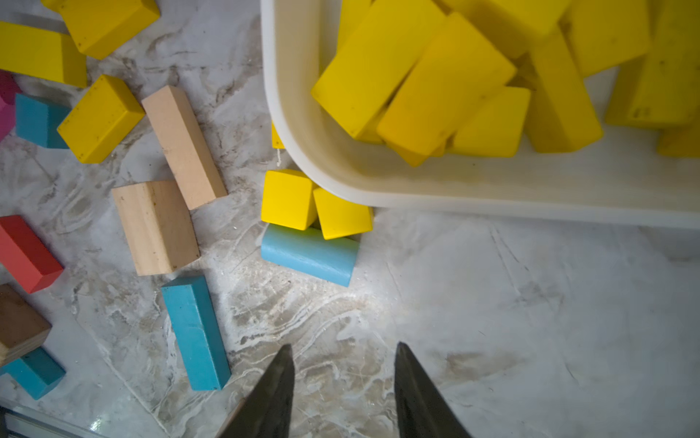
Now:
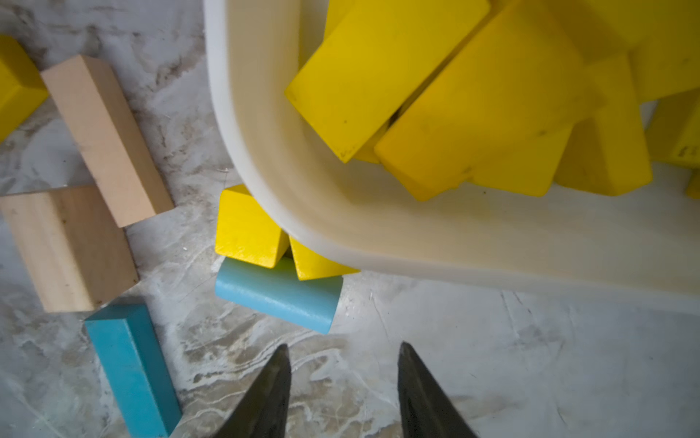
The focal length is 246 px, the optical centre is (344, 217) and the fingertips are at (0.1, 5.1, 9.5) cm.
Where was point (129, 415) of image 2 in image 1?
[191, 371]
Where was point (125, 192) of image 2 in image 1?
[194, 182]
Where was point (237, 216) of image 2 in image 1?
[277, 190]
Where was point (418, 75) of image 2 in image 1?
[401, 69]
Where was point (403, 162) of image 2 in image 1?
[397, 136]
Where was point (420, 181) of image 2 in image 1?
[411, 149]
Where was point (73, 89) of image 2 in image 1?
[162, 109]
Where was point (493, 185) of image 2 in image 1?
[472, 151]
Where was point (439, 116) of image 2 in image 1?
[418, 96]
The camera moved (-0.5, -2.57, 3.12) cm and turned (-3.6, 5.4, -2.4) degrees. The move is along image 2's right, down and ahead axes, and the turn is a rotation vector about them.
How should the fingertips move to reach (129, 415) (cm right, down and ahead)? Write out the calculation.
In image 1: (191, 371)
Lens distortion: small
Without the rotation = (191, 371) rotated by (3.6, -5.4, 2.4) degrees = (157, 352)
Parallax in y = 352 - 415 = -63 px
Pixels from centre = 352 - 217 = 135 px
Depth = (focal length * move down - pixels from centre * move ahead) / parallax = (246 * (-2.57) - 135 * 3.12) / (-63) = (-632.22 - 421.2) / (-63) = -1053.42 / (-63) = 16.7 cm
Right of the camera ≈ -14.7 cm
Down from the camera ≈ 12.6 cm
From the fingertips = (right, down, depth) - fingertips = (-14.7, 12.6, 16.7) - (0.1, 5.1, 9.5) = (-14.8, 7.5, 7.2) cm
Between the fingers? no
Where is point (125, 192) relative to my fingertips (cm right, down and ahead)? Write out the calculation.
In image 1: (194, 182)
Lens distortion: small
Without the rotation = (194, 182) rotated by (3.6, -5.4, 2.4) degrees = (160, 156)
Parallax in y = 156 - 192 = -36 px
Pixels from centre = 156 - 217 = -61 px
Depth = (focal length * move down - pixels from centre * move ahead) / parallax = (246 * (-2.57) - (-61) * 3.12) / (-36) = (-632.22 - (-190.32)) / (-36) = -441.9 / (-36) = 12.3 cm
Right of the camera = (x - centre x) * depth / focal length = (125 - 344) * 12.3 / 246 = -11.0 cm
Down from the camera = (y - centre y) * depth / focal length = (192 - 217) * 12.3 / 246 = -1.2 cm
From the fingertips = (right, down, depth) - fingertips = (-11.0, -1.2, 12.3) - (0.1, 5.1, 9.5) = (-11.1, -6.3, 2.8) cm
Between the fingers? no
